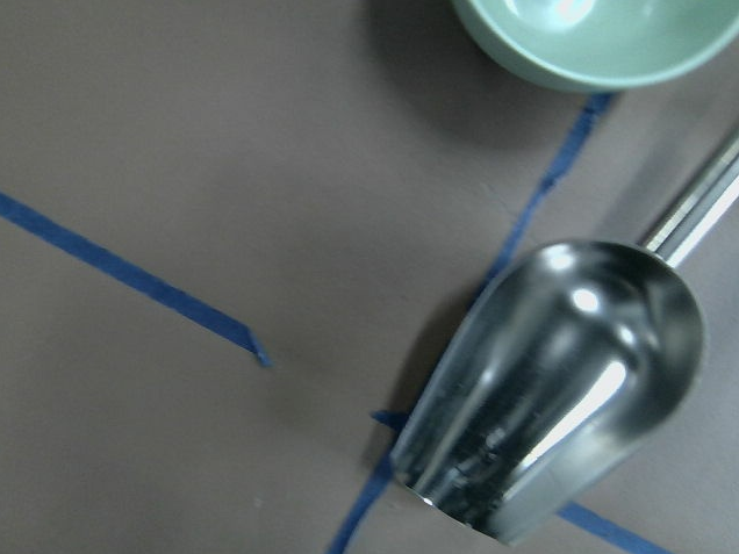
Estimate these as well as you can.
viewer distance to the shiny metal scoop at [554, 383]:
23.2 cm
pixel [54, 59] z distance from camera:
24.6 cm
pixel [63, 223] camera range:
24.7 cm
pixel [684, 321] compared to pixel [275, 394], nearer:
pixel [684, 321]
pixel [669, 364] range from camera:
22.4 cm
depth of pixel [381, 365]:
25.8 cm
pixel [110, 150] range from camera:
24.8 cm
